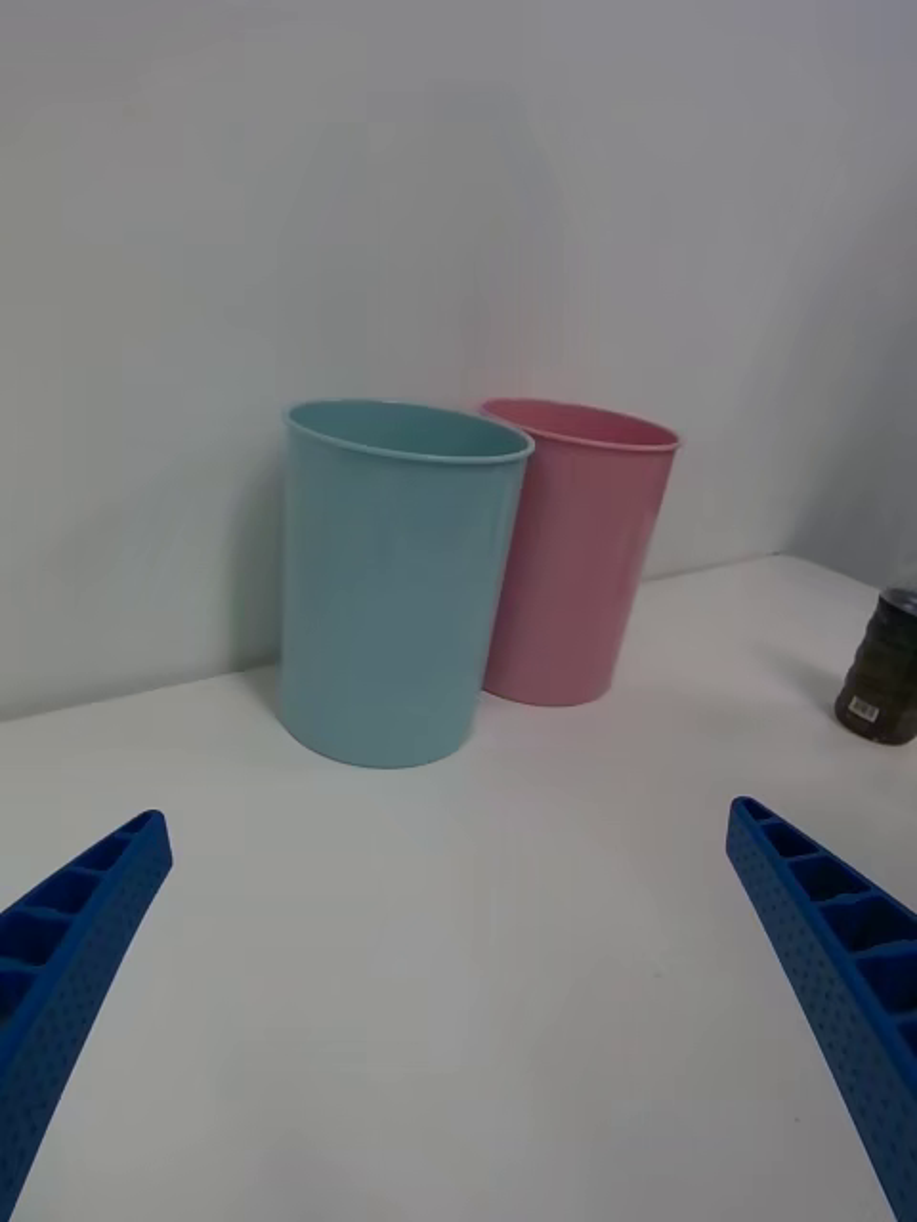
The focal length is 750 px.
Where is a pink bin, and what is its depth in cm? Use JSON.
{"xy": [574, 564], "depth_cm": 55.8}
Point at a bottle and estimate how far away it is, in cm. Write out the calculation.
Pixel: (883, 669)
Edge pixels: (874, 608), (874, 741)
Size in pixels = 741 - 608 = 133 px
Real size ~ 11.3 cm
Depth = focal length * real size / size in pixels = 750 * 11.3 / 133 = 63.7 cm
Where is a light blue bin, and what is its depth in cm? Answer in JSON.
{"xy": [392, 592], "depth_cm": 44.8}
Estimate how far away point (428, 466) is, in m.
0.416
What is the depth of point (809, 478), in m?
1.012
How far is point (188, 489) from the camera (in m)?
0.514
